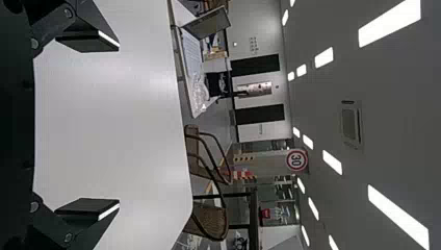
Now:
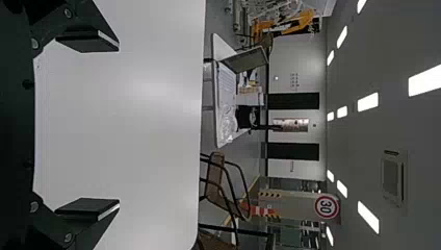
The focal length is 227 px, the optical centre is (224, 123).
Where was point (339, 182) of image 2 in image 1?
[305, 137]
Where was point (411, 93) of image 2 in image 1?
[361, 43]
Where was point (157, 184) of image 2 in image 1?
[149, 158]
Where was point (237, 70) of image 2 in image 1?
[200, 36]
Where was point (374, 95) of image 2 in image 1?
[329, 50]
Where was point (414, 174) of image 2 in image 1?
[368, 118]
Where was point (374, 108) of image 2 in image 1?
[330, 63]
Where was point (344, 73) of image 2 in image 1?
[300, 31]
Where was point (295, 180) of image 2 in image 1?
[265, 141]
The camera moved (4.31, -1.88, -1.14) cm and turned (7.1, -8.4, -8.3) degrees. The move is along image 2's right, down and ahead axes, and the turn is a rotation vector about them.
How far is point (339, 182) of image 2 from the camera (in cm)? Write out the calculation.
In image 1: (305, 137)
Lens distortion: small
With the camera's turn undone = (305, 137) rotated by (-7.1, 8.4, 8.3) degrees = (342, 183)
Shift in x = 342 - 339 = 3 px, too small to triangulate
Depth by eye ~ 761.2 cm
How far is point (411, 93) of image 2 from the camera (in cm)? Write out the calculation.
In image 1: (361, 43)
Lens distortion: small
With the camera's turn undone = (361, 43) rotated by (-7.1, 8.4, 8.3) degrees = (415, 91)
Shift in x = 415 - 411 = 4 px, too small to triangulate
Depth by eye ~ 311.7 cm
